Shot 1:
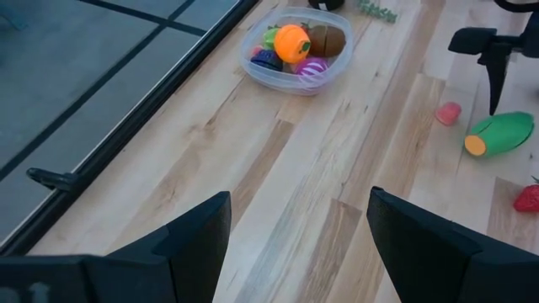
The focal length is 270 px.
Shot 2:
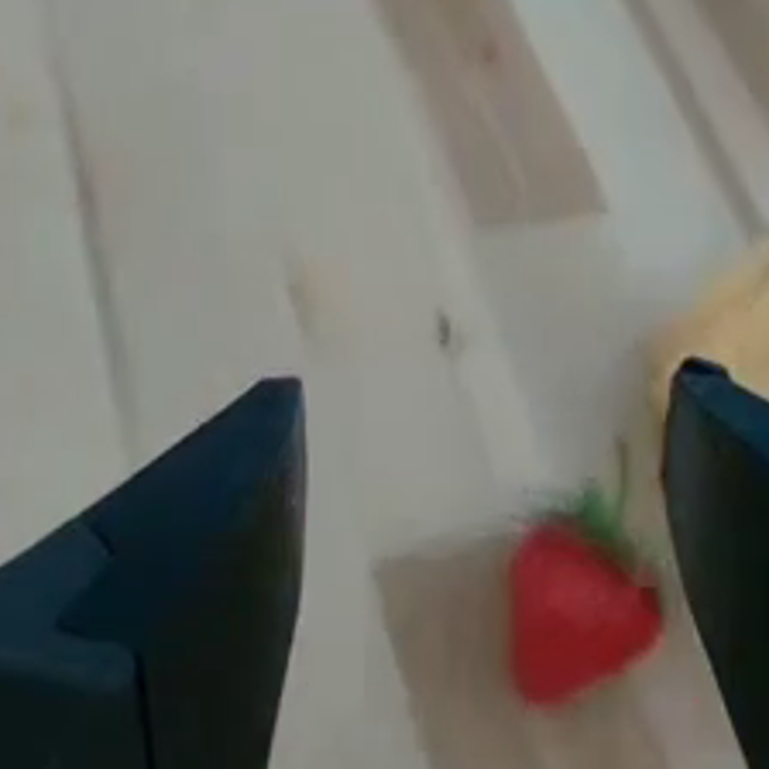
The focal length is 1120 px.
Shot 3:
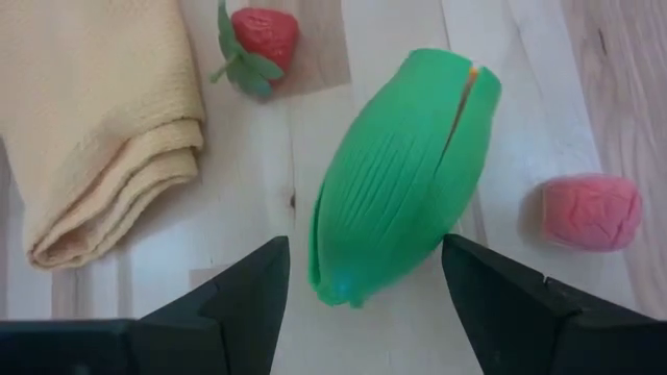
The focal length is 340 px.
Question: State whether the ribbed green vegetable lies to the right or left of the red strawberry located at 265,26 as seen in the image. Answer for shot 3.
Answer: Right

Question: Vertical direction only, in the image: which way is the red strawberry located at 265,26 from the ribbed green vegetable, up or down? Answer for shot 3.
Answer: Up

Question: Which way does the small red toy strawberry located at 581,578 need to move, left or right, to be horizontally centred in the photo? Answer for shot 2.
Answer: Left

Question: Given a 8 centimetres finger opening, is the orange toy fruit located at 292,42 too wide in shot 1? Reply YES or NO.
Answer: NO

